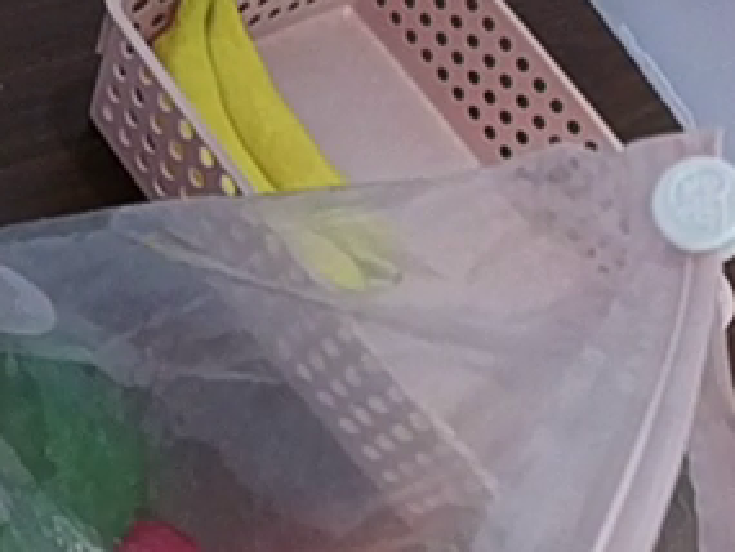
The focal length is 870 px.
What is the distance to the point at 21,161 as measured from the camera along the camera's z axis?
377mm

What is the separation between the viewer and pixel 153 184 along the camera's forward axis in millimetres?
386

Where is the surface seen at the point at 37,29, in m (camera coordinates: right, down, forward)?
(-0.170, -0.122, 0.410)

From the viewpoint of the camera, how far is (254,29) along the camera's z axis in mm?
455

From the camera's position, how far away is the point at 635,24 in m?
0.692

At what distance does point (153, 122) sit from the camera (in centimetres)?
35.9

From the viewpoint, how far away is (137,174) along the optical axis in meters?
0.391

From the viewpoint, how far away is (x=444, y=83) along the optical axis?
497 mm

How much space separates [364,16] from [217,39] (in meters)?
0.145

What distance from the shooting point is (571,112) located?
1.478 ft

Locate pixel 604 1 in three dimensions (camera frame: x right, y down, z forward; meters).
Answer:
(0.200, -0.240, 0.706)

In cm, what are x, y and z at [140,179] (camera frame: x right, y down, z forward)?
(-10.5, -4.4, 39.2)

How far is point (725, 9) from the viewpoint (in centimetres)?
63.1
